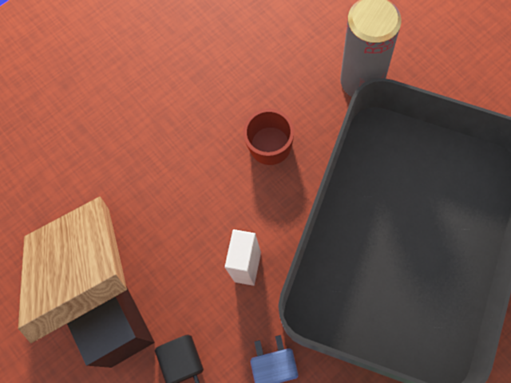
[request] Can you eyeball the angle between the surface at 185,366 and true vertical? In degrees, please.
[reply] About 89 deg.
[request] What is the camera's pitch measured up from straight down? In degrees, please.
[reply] About 18 deg.
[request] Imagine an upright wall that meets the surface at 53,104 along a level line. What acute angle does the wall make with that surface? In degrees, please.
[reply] About 90 deg.
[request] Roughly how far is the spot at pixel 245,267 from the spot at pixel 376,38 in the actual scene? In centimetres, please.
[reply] About 25.6 cm.
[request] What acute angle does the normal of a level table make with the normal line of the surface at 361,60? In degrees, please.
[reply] About 90 deg.
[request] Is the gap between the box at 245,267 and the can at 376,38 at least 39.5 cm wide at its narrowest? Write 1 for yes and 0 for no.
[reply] 0
